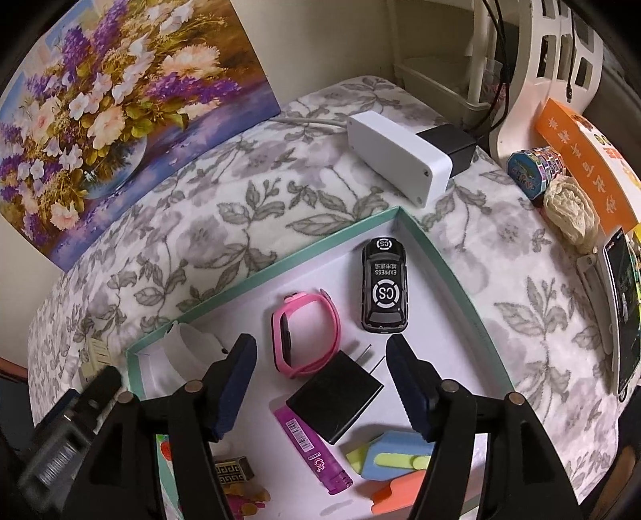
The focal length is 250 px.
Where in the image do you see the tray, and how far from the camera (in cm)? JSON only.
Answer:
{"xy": [449, 268], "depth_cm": 15.0}

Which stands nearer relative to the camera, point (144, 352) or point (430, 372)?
point (430, 372)

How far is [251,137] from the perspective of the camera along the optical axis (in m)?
0.302

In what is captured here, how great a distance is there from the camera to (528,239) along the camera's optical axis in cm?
16.9

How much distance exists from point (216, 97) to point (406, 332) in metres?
0.367

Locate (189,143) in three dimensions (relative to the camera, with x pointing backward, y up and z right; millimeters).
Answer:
(-294, 199, -196)

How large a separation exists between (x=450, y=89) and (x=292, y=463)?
0.498 m

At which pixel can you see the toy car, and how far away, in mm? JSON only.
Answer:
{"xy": [385, 284], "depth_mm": 156}

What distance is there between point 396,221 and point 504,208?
12.3 cm

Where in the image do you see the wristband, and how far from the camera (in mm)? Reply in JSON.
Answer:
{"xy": [307, 334], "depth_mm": 183}

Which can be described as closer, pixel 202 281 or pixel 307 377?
pixel 307 377

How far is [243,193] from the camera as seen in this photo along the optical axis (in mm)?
253

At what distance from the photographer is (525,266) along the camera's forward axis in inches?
6.39

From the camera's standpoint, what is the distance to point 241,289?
185 mm

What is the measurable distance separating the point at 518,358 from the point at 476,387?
4.5 cm

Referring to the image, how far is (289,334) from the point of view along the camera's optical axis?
0.592 ft

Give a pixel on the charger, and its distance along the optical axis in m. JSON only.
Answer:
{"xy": [337, 396], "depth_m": 0.136}

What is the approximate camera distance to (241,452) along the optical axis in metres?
0.155

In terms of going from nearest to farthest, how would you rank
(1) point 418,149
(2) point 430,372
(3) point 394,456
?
1. (2) point 430,372
2. (3) point 394,456
3. (1) point 418,149

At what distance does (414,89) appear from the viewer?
334mm

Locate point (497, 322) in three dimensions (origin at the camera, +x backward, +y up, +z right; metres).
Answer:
(-0.154, -0.037, 0.140)
